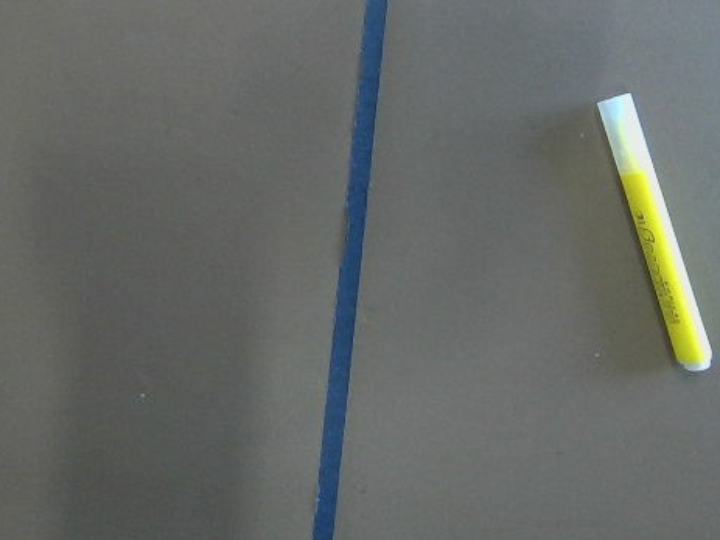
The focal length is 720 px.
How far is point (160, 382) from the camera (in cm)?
34.2
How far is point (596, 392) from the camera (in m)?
0.34
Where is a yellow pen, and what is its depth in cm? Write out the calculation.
Position in the image: (663, 259)
Edges: (613, 99), (698, 371)
Span in the image = sqrt((698 - 613)^2 + (371 - 99)^2) = 285 px
Physical span: about 13.1 cm
Distance = focal length * physical span / span in the image = 720 * 13.1 / 285 = 33.1 cm
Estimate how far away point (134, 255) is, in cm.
34.1
